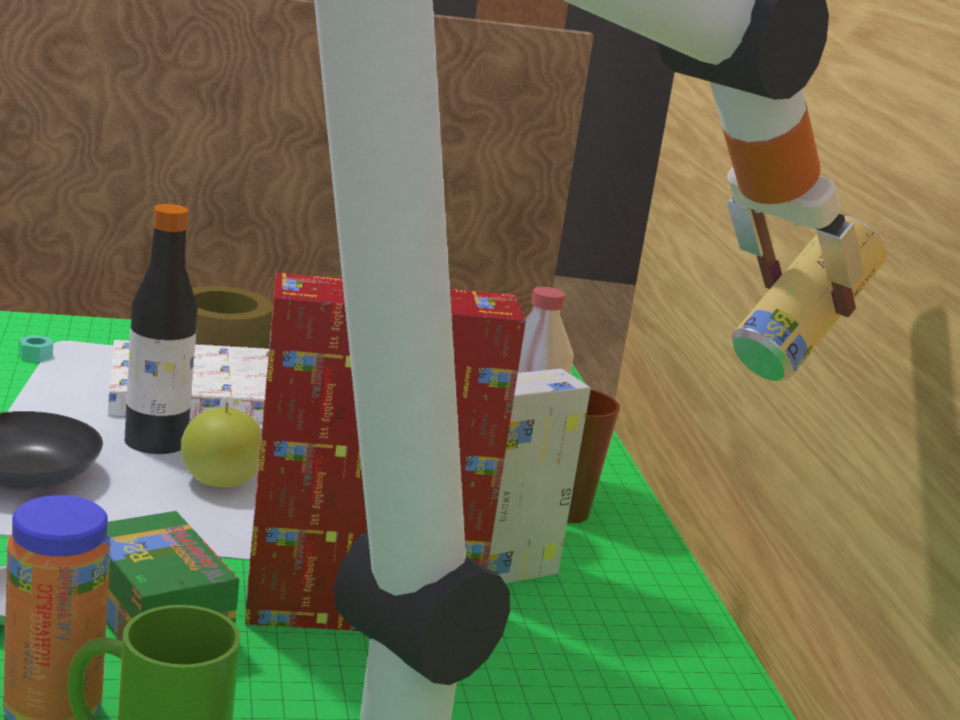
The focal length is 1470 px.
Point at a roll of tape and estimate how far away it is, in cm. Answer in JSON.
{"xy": [237, 325], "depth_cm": 161.5}
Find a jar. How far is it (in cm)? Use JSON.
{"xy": [54, 605], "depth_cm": 92.9}
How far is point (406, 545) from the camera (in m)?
0.84
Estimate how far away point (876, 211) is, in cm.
121.1
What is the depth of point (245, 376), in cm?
151.8
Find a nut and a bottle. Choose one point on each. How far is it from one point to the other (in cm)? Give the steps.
Nut: at (35, 348), depth ~ 154.2 cm
Bottle: at (162, 342), depth ~ 134.1 cm
Offset across the image ~ 17.7 cm
Depth offset = 154.2 - 134.1 = 20.1 cm
Straight-line distance = sqrt(offset across the image**2 + depth offset**2) = sqrt(17.7**2 + 20.1**2) = 26.8 cm
